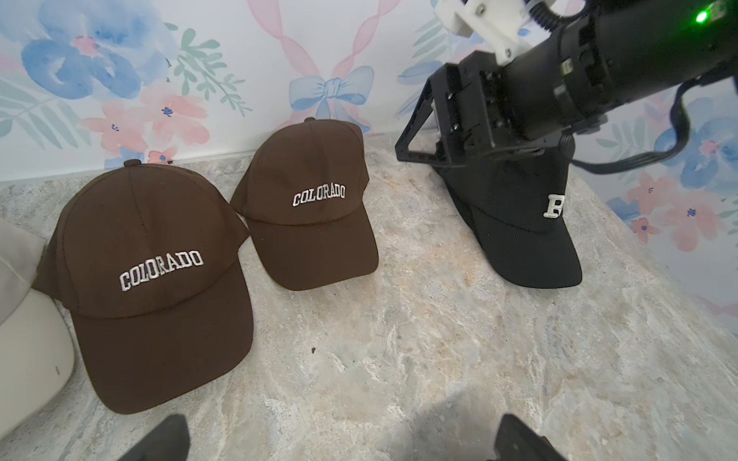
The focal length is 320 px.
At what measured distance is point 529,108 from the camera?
0.753 ft

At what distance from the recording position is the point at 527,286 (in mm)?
463

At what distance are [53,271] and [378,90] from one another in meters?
0.495

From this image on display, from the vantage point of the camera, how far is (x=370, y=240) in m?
0.434

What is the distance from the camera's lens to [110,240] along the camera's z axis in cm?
27.3

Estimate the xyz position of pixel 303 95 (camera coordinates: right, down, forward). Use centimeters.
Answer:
(-10.4, -19.4, 49.9)

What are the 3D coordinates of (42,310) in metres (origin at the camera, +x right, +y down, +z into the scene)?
(-0.319, 0.073, 0.286)

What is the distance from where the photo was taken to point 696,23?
0.544 feet

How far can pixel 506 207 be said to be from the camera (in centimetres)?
49.5

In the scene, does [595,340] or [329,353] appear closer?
[329,353]

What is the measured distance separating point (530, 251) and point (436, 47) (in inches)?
13.38

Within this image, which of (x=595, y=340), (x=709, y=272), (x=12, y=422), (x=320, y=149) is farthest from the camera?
(x=709, y=272)

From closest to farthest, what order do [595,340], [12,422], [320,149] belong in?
1. [12,422]
2. [320,149]
3. [595,340]

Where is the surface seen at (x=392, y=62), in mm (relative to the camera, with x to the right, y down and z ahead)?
(36, -253, 534)

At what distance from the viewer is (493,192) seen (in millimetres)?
501

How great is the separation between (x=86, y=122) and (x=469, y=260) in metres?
0.535

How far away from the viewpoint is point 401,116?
62.6cm

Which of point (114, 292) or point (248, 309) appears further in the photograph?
point (248, 309)

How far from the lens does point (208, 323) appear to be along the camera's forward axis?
0.303 metres

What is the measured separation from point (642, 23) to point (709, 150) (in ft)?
1.849

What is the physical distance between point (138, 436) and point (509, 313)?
436 mm

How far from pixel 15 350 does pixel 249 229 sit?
0.786ft
